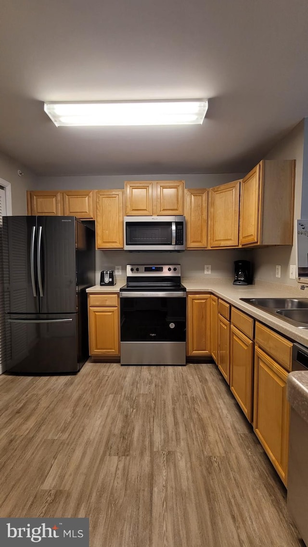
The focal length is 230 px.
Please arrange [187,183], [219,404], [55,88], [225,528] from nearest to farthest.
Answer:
[225,528]
[55,88]
[219,404]
[187,183]

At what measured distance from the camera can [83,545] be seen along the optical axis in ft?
3.20

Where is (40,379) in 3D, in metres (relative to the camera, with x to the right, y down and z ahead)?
(-1.21, 1.12, 2.43)

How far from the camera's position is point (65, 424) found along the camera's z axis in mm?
1707

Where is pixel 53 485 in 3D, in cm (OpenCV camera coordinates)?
(-55, 115, 124)

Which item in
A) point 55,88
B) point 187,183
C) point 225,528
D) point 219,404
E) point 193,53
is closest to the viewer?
point 225,528

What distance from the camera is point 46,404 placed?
197 cm

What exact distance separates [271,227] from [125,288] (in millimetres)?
1632

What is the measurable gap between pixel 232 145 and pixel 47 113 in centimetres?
176

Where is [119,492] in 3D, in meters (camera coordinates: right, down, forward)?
(-0.18, 1.15, 1.20)

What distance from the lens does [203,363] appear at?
108 inches

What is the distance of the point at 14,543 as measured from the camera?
989mm

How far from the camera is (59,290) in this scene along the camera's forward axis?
96.8 inches

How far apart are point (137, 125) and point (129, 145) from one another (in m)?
0.46

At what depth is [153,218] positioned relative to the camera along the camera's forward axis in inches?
109

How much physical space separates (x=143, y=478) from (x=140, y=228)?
2291 mm

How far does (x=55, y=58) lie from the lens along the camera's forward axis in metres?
1.36

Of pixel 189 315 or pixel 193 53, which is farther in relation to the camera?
pixel 189 315

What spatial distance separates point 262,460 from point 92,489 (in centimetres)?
100

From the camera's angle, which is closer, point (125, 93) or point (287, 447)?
point (287, 447)

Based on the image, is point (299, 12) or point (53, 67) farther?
point (53, 67)

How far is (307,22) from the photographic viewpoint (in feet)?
3.74

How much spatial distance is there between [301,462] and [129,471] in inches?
38.2
